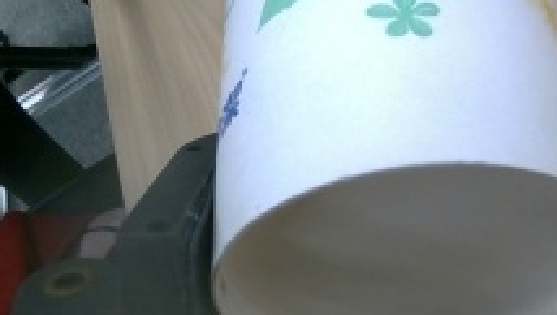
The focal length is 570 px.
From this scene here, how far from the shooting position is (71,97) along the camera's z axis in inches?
52.20

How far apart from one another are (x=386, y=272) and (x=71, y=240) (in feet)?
1.137

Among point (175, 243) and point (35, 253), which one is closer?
point (175, 243)

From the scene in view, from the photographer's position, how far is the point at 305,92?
0.058 meters

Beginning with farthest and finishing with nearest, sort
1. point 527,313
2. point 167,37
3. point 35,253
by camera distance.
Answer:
point 35,253
point 167,37
point 527,313

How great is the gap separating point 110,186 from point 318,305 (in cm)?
41.2

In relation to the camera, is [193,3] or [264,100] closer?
[264,100]

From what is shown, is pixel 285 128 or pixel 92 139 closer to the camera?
pixel 285 128

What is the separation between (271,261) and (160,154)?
0.206 meters

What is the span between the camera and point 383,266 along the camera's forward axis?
0.066m

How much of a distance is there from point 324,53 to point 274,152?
12 millimetres

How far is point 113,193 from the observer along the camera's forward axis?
1.486 ft

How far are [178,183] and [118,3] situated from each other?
0.285 m

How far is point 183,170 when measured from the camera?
76mm

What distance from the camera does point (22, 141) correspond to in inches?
20.03

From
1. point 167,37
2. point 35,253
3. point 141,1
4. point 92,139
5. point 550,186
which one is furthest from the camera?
point 92,139

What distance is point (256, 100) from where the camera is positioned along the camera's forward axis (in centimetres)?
6.3

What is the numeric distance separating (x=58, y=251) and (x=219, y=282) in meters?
0.338

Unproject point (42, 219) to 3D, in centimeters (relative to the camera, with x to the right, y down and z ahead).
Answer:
(-15.9, 4.2, 40.7)

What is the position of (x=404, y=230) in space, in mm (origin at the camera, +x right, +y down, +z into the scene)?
(14, 8, 60)

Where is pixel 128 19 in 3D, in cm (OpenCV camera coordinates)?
(-8.1, -7.6, 32.0)

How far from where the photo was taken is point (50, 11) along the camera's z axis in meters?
1.499

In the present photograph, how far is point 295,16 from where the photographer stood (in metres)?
0.065
